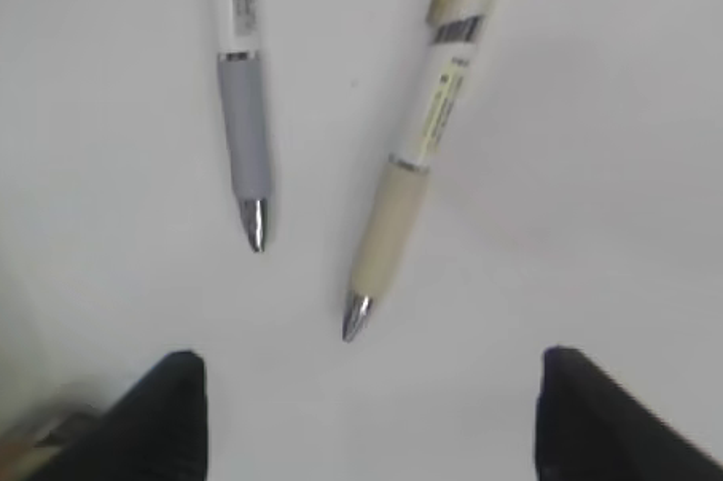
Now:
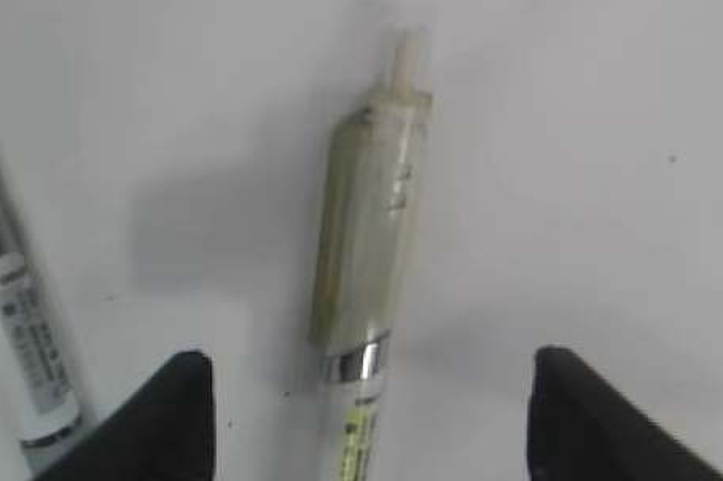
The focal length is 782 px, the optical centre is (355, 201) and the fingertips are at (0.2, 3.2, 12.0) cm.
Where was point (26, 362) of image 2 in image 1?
out of view
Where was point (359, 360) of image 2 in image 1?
[461, 29]
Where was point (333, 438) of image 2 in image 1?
[430, 84]
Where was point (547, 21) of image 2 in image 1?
out of view
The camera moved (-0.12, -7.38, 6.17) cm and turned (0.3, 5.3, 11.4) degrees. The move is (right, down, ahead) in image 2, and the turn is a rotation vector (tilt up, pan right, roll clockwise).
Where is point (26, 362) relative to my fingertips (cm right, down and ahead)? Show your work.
Same point in image 1: out of view, so can't triangulate
Depth by eye: about 14.3 cm
Right of the camera = (x - centre x) * depth / focal length = (26 - 355) * 14.3 / 782 = -6.0 cm
Down from the camera = (y - centre y) * depth / focal length = (362 - 201) * 14.3 / 782 = 2.9 cm
From the fingertips = (right, down, depth) - fingertips = (-6.0, 2.9, 14.3) - (0.2, 3.2, 12.0) = (-6.2, -0.3, 2.3) cm
Between the fingers? no
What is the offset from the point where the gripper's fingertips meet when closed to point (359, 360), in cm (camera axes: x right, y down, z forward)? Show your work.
Same point in image 1: (461, 29)
Lens distortion: small
Corrected for the turn = (461, 29) rotated by (-0.3, -5.3, -11.4) degrees = (353, 24)
Disparity in y = 24 - 360 = -336 px
Pixels from centre = 24 - 201 = -177 px
Depth = (focal length * move down - pixels from centre * move ahead) / disparity = (782 * (-7.38) - (-177) * 6.17) / (-336) = (-5771.16 - (-1092.09)) / (-336) = -4679.07 / (-336) = 13.9 cm
Right of the camera = (x - centre x) * depth / focal length = (359 - 355) * 13.9 / 782 = 0.1 cm
Down from the camera = (y - centre y) * depth / focal length = (360 - 201) * 13.9 / 782 = 2.8 cm
From the fingertips = (right, down, depth) - fingertips = (0.1, 2.8, 13.9) - (0.2, 3.2, 12.0) = (-0.1, -0.4, 1.9) cm
Between the fingers? no
